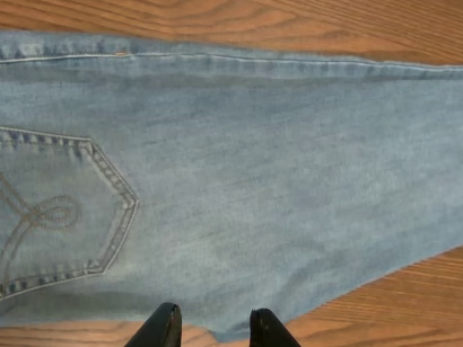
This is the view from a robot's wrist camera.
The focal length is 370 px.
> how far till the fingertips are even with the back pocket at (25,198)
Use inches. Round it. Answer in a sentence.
The forward offset of the back pocket at (25,198) from the gripper's fingertips along the gripper's pointing direction is 7 in.
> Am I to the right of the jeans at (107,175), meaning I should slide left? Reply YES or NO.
YES
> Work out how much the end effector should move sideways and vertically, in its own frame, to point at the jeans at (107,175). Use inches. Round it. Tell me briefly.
You'd move 4 in to the left and 2 in down.
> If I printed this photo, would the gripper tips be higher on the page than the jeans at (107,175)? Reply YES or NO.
NO.
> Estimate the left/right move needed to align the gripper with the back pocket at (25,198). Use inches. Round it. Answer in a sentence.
The left/right gap between the gripper fingers and the back pocket at (25,198) measures 6 in to the left.
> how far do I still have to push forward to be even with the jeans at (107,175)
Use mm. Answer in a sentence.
Counting only the direction the gripper points, the jeans at (107,175) is ahead of the jaw tips by 210 mm.
